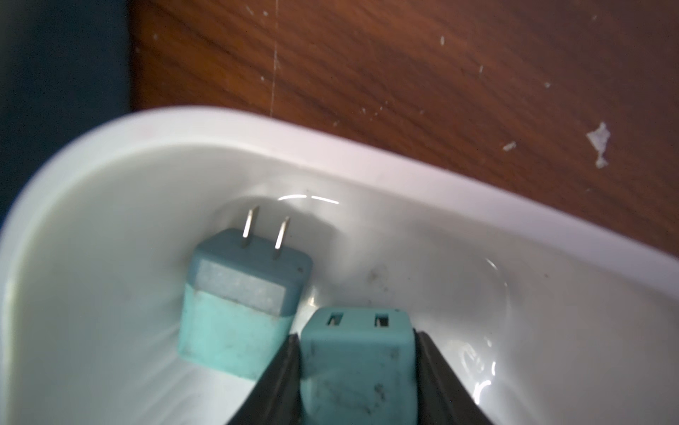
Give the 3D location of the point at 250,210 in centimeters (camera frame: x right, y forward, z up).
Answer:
(-3.9, 9.9, 0.1)

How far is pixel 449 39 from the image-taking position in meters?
0.091

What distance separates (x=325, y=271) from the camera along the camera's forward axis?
109mm

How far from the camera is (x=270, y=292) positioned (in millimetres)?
82

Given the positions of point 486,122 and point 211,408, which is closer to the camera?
point 486,122

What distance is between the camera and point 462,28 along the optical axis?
0.090 metres

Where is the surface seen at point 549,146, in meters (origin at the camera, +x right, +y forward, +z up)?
(0.081, 0.094, 0.025)

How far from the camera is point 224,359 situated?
0.287 ft

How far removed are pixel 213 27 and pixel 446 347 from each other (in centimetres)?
16.6

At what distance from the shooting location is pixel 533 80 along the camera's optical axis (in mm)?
91

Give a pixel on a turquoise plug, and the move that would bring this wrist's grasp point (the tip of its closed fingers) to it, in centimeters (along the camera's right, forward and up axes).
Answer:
(358, 375), offset (-0.1, -2.0, 0.4)

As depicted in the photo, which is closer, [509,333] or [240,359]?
[240,359]

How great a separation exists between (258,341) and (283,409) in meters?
0.022

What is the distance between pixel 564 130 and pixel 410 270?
0.080m

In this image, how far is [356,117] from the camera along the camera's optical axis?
0.322ft

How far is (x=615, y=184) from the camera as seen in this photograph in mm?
95

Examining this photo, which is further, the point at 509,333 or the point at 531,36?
the point at 509,333

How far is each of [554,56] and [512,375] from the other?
0.129 metres
